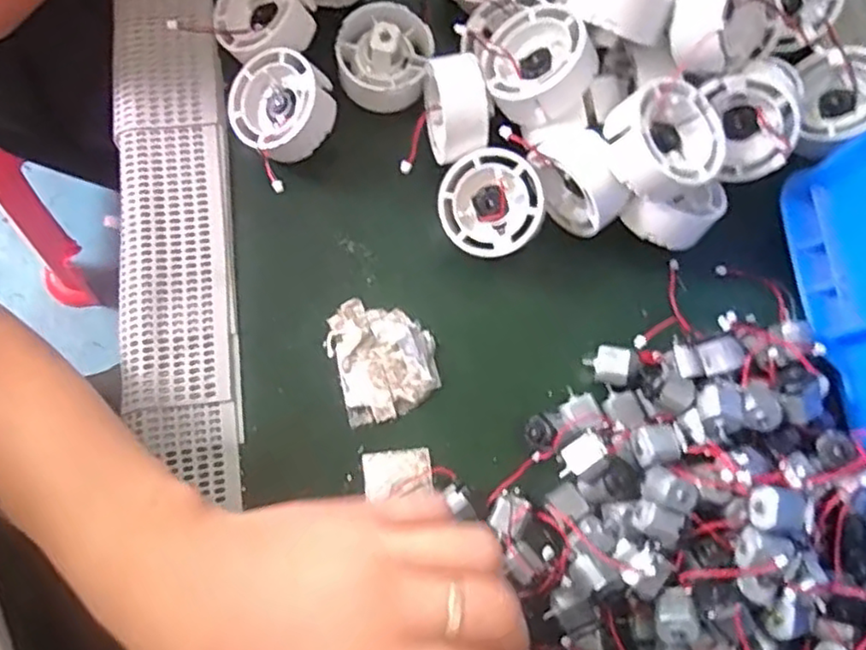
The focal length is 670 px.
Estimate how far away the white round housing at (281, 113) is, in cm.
37.3
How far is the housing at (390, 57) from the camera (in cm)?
38.8
